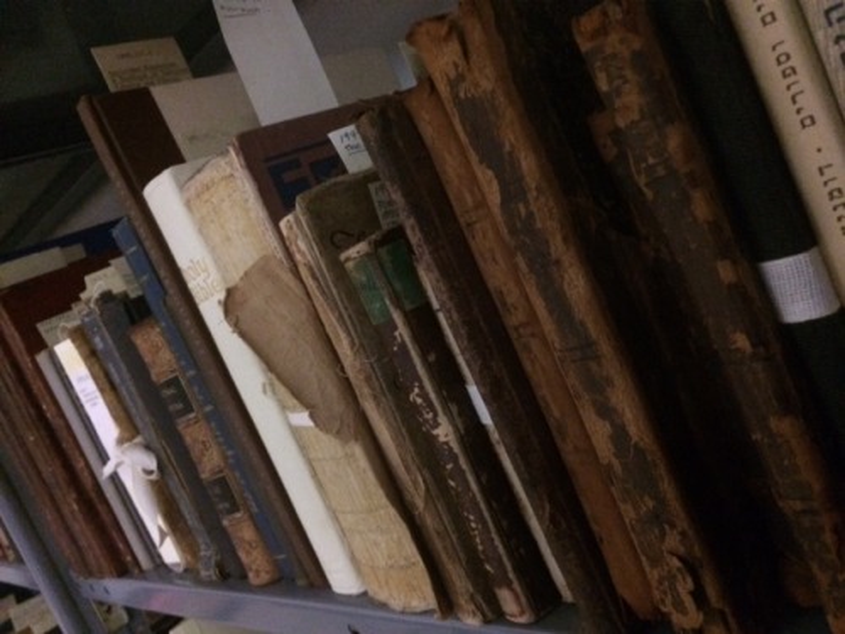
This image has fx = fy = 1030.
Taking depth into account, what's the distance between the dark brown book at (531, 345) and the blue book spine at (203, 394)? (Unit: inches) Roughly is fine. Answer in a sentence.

The dark brown book at (531, 345) and the blue book spine at (203, 394) are 11 inches apart.

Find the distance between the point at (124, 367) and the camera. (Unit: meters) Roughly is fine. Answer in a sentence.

The point at (124, 367) sits 0.76 meters from the camera.

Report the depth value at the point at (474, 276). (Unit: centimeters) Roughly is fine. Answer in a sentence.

The point at (474, 276) appears at a camera distance of 50 centimeters.

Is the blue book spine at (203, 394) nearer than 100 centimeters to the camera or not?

yes

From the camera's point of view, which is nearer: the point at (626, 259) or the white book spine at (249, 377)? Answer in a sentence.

For the point at (626, 259) versus the white book spine at (249, 377), closer to the camera is the point at (626, 259).

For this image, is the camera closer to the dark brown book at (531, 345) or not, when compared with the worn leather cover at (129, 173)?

yes

